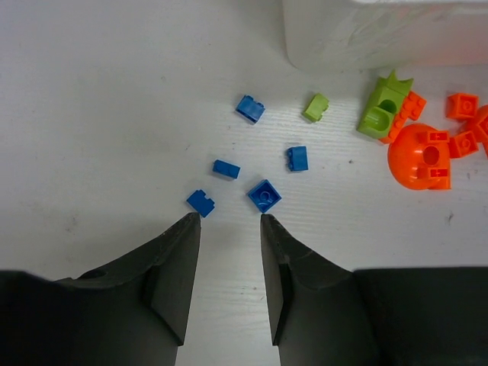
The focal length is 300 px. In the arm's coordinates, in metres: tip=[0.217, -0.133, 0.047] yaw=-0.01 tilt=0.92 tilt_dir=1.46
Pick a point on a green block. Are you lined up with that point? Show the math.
Green block: pixel (381, 114)
Going straight down, the gripper lands at: (227, 213)
Gap right in the image ≈ 0.101 m
Gap up in the image ≈ 0.065 m
Image right, in the arm's axes = (cos(yaw), sin(yaw)) = (cos(-0.01), sin(-0.01)) = (1.000, -0.010)
Image up, in the arm's axes = (-sin(yaw), cos(yaw)) = (0.010, 1.000)
Move = gap right * image right + gap up * image up = 0.101 * (1.000, -0.010) + 0.065 * (0.010, 1.000) = (0.102, 0.064) m
Goal = tip + move = (0.217, -0.133) + (0.102, 0.064) = (0.319, -0.069) m
Length of the move = sqrt(0.102^2 + 0.064^2) = 0.120 m
Lined up (within 0.02 m)? 0.120 >= 0.02, so no
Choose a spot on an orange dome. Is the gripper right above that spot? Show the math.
Orange dome: pixel (415, 156)
Going straight down, the gripper lands at: (227, 213)
Gap right in the image ≈ 0.127 m
Gap up in the image ≈ 0.038 m
Image right, in the arm's axes = (cos(yaw), sin(yaw)) = (cos(-0.01), sin(-0.01)) = (1.000, -0.010)
Image up, in the arm's axes = (-sin(yaw), cos(yaw)) = (0.010, 1.000)
Move = gap right * image right + gap up * image up = 0.127 * (1.000, -0.010) + 0.038 * (0.010, 1.000) = (0.127, 0.037) m
Goal = tip + move = (0.217, -0.133) + (0.127, 0.037) = (0.344, -0.096) m
Length of the move = sqrt(0.127^2 + 0.037^2) = 0.132 m
Lined up (within 0.02 m)? 0.132 >= 0.02, so no
